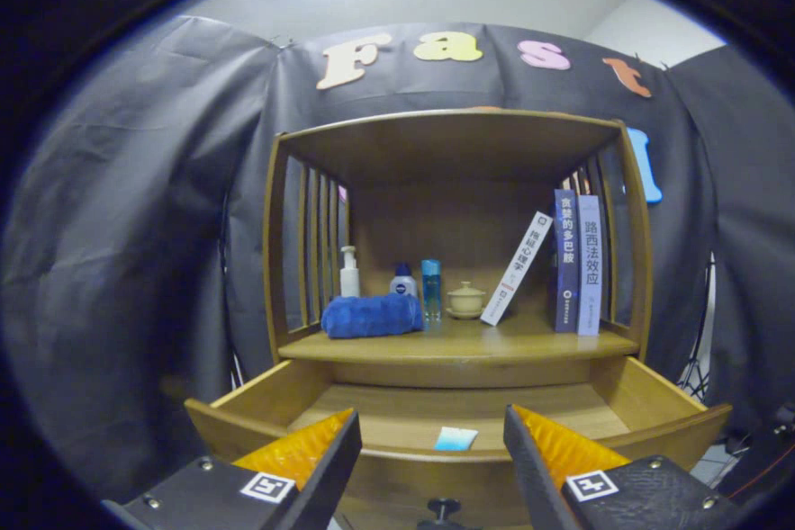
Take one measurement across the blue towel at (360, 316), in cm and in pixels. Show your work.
True span ≈ 16.9 cm
Edges: (322, 319), (421, 312)
Apparent span = sqrt((421 - 322)^2 + (319 - 312)^2) = 99 px
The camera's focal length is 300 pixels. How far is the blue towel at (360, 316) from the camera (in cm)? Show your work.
Distance from the camera = focal length * true span / apparent span = 300 * 16.9 / 99 = 51.2 cm
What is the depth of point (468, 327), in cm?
54.5
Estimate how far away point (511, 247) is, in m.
0.695
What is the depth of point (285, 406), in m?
0.358
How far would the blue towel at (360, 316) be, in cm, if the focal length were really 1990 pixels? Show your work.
Distance from the camera = focal length * true span / apparent span = 1990 * 16.9 / 99 = 339.7 cm
